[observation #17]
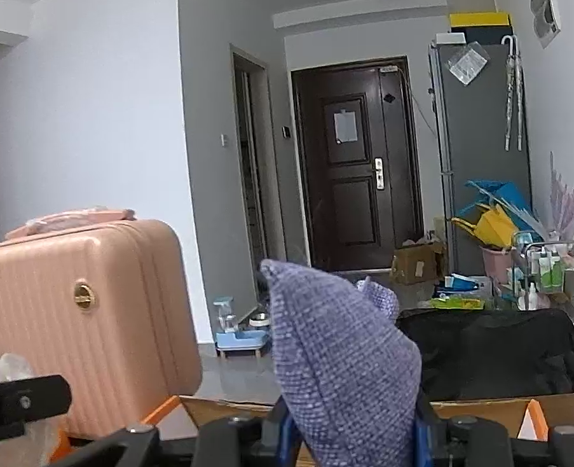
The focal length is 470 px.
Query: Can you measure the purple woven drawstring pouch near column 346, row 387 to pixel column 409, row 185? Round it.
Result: 4.7 m
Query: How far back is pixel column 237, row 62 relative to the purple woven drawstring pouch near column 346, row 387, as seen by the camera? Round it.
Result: 3.5 m
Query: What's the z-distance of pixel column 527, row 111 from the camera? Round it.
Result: 2.5 m
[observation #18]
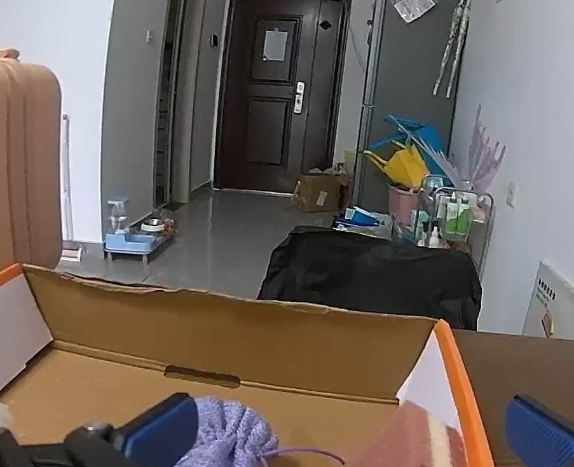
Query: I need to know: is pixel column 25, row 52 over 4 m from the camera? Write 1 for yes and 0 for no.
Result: 0
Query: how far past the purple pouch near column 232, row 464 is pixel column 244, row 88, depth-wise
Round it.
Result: 4.3 m
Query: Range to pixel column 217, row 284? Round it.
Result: 2.6 m
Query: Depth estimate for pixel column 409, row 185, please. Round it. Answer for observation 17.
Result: 4.6 m
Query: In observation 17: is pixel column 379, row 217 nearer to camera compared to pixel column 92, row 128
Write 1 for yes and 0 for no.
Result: 0
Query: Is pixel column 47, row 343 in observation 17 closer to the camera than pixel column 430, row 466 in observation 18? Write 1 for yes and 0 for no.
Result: 0
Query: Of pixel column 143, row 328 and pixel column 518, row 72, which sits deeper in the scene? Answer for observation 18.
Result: pixel column 518, row 72
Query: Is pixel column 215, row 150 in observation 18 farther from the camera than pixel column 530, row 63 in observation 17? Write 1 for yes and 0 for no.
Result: 1
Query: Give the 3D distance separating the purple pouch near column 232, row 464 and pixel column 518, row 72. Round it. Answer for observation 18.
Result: 1.8 m
